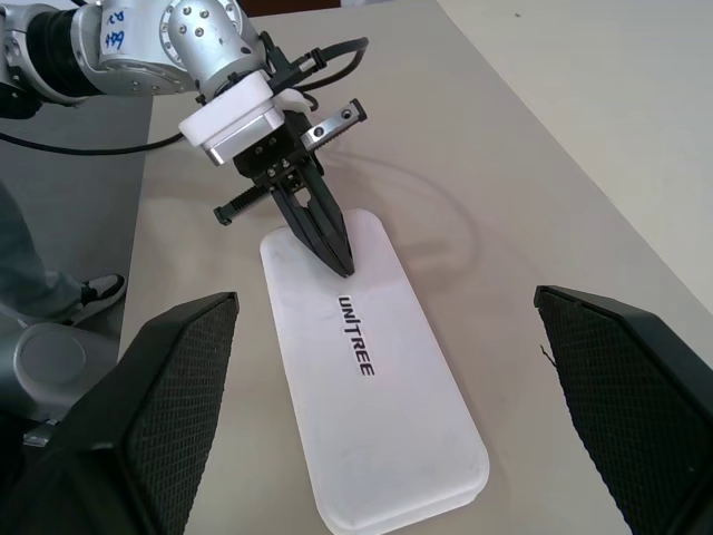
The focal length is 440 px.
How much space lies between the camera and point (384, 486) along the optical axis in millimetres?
220

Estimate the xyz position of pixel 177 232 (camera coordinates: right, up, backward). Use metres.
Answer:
(-0.134, 0.027, -0.341)

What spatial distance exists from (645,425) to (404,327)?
0.687 ft

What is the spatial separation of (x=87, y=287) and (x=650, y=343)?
1189 mm

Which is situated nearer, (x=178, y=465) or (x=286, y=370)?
(x=178, y=465)

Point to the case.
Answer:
(383, 412)

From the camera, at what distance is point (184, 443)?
7.0 cm

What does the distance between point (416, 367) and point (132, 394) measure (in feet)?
0.700

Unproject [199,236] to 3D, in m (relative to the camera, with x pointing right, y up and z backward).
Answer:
(-0.115, 0.023, -0.337)

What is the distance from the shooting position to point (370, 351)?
0.874 feet

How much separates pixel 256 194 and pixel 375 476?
0.179m

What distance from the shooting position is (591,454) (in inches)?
3.16

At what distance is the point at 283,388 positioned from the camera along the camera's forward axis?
0.846ft

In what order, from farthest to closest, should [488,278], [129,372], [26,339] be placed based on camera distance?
[26,339], [488,278], [129,372]

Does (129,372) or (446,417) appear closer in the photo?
(129,372)

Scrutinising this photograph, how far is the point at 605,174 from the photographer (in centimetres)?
35.8

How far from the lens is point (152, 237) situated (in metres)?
0.341

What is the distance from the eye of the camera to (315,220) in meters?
0.278
